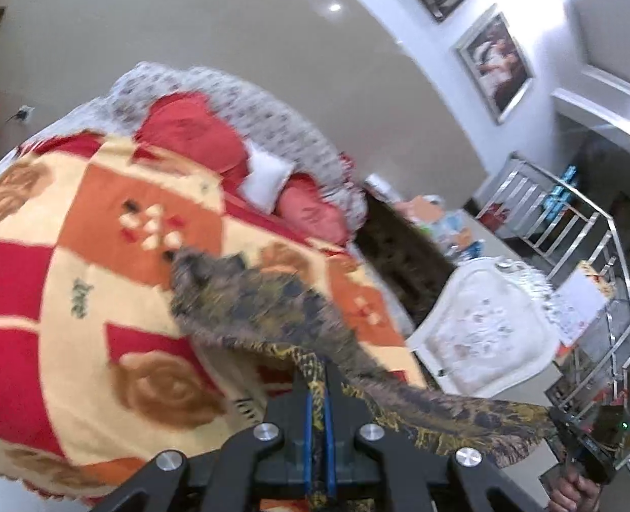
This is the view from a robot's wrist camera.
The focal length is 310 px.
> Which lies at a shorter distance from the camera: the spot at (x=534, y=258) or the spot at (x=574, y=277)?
The spot at (x=574, y=277).
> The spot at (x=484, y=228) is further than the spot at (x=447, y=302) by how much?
1.13 metres.
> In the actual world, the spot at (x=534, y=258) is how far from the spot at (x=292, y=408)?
3.02 metres.
